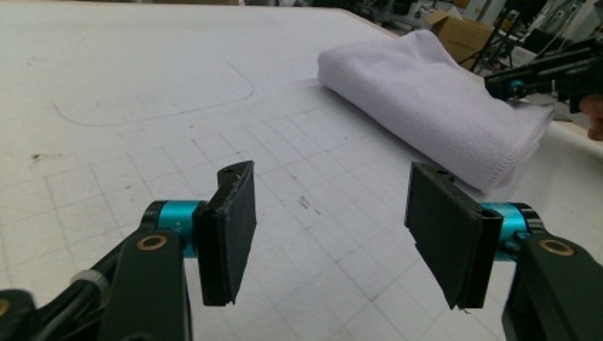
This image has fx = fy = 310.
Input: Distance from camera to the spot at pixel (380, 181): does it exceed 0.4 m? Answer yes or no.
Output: no
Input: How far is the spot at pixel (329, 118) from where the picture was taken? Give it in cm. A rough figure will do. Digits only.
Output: 26
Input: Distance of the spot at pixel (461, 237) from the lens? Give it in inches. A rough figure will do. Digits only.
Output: 3
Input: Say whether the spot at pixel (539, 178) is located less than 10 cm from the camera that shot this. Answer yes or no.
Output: no
